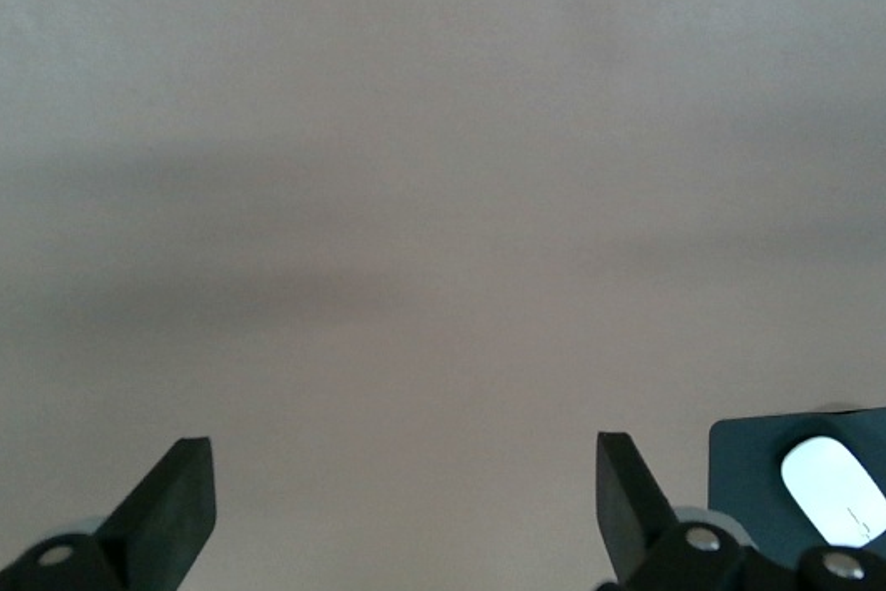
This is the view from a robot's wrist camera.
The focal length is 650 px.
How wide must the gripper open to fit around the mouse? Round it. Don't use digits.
six centimetres
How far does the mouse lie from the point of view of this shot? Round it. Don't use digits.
fifty centimetres
